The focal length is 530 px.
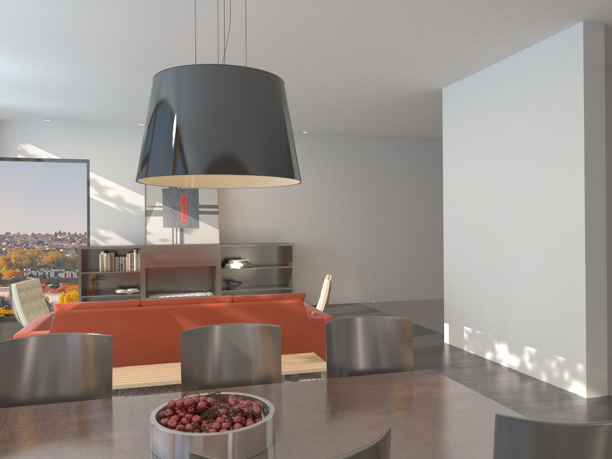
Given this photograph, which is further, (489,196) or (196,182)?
(489,196)

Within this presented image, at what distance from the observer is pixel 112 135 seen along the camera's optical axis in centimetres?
881

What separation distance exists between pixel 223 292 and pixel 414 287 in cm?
372

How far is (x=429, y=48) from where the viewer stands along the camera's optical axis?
5089mm

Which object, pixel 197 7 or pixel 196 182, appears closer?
pixel 196 182

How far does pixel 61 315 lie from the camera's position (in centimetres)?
411

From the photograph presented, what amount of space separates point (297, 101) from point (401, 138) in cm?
366

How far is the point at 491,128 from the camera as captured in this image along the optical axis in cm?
564

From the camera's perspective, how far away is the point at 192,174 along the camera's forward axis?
5.15ft

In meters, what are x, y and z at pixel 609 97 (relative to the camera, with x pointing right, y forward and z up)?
(3.32, 5.80, 1.39)

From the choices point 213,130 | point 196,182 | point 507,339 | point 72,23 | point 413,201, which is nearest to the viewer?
point 213,130

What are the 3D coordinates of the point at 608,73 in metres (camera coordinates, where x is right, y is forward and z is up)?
(3.31, 5.80, 1.66)

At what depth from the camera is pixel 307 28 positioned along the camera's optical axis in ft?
15.0

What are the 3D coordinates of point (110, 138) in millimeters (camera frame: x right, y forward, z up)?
(-3240, 8799, 1426)

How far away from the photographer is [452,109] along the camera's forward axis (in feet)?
20.9

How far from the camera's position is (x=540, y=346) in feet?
16.2

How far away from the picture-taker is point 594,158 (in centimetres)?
446

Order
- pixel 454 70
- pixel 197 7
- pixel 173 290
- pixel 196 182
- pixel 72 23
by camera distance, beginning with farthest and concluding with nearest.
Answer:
pixel 173 290, pixel 454 70, pixel 72 23, pixel 197 7, pixel 196 182

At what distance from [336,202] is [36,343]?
7781 mm

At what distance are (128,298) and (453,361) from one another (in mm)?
5441

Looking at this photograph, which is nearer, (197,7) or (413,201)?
(197,7)

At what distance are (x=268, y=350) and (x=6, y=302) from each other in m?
7.44

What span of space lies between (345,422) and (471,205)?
4.48m
